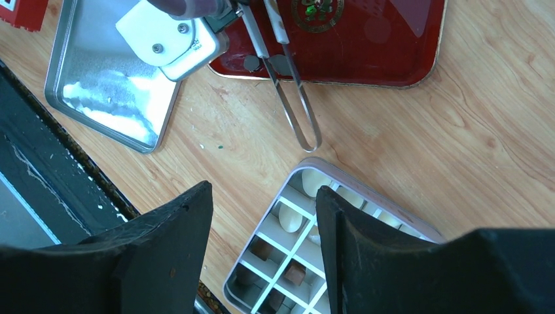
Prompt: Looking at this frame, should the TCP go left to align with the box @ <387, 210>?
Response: No

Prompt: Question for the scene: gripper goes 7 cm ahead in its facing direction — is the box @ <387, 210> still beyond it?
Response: No

